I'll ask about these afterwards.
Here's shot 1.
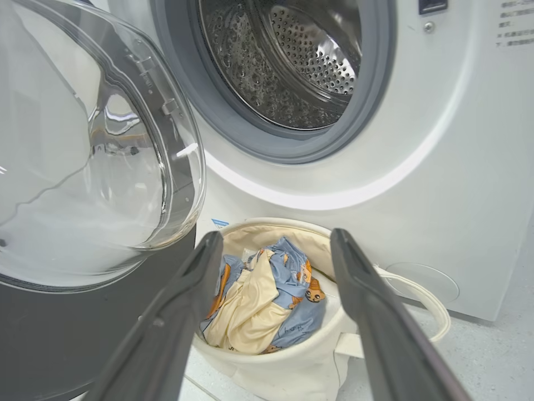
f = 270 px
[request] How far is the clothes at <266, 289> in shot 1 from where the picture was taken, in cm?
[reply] 42.7 cm
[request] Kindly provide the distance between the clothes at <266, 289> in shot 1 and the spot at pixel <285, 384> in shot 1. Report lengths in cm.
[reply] 12.7 cm
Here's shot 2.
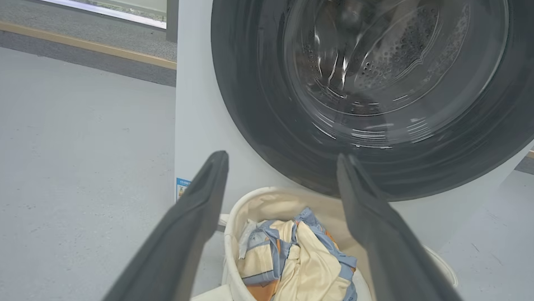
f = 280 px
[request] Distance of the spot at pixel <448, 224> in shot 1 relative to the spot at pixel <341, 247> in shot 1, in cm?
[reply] 31.0 cm
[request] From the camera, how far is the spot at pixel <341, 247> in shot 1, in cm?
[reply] 9.4 cm
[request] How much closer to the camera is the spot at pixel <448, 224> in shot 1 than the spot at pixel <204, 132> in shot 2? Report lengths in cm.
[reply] 16.9 cm
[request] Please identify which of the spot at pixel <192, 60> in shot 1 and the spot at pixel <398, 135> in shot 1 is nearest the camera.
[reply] the spot at pixel <398, 135> in shot 1
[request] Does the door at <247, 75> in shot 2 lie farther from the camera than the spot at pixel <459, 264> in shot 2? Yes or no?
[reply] no
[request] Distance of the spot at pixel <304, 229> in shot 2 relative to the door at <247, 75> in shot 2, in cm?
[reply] 27.6 cm
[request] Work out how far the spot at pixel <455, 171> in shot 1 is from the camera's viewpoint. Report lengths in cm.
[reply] 28.4 cm
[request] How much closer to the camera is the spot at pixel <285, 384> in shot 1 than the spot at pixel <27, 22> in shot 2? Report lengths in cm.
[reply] 79.7 cm
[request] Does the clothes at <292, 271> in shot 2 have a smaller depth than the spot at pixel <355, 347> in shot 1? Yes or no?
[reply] no
